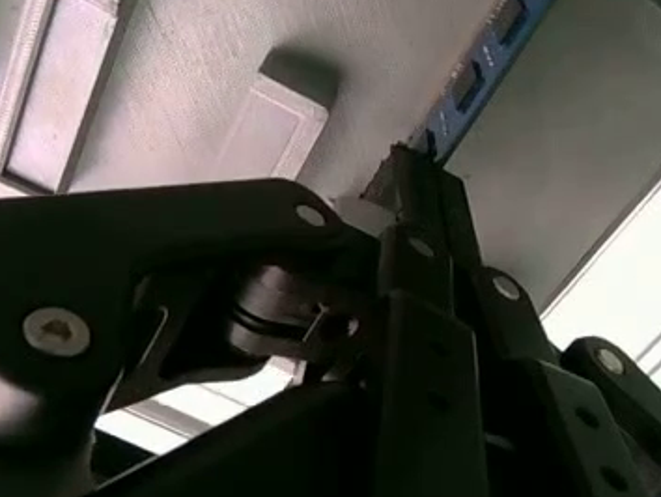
### So how far away from us is the spot at x=534, y=152 in this picture in cm?
16.9

### So how far away from us is the spot at x=394, y=449 in this picture in cm?
7.6

### So how far away from us is the spot at x=645, y=202 in this picture in cm?
17.5

### So how far away from us is the spot at x=641, y=288 in this picture in cm?
18.9

### So how far away from us is the spot at x=630, y=223 in this picture in cm?
17.8

### So how far away from us is the spot at x=204, y=221 in this picture in cm?
10.3

